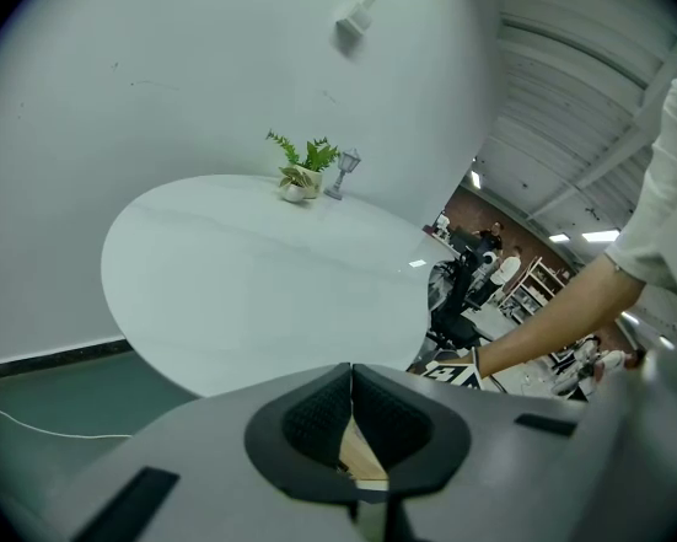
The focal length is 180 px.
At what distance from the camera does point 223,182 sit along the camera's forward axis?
36.9cm

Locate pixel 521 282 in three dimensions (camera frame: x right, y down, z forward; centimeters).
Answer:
(519.1, 30.6, 390.1)

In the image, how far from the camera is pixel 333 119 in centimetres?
55.9

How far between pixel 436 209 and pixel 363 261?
189.6 centimetres

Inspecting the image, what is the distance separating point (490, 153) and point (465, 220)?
6.036 feet

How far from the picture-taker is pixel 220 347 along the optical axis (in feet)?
0.404

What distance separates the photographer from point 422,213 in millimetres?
1599

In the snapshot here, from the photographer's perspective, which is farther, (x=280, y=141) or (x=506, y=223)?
(x=506, y=223)

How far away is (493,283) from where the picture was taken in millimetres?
2839

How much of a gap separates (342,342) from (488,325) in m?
4.227

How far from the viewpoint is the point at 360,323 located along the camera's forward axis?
208mm

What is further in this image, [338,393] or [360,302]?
[360,302]

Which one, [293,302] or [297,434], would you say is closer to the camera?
[297,434]

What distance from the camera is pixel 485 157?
2878 mm

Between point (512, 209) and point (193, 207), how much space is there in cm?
585.5

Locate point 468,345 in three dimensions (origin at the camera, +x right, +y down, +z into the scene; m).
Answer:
(1.209, 0.705, 1.429)

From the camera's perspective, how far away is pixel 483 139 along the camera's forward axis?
4.606 feet
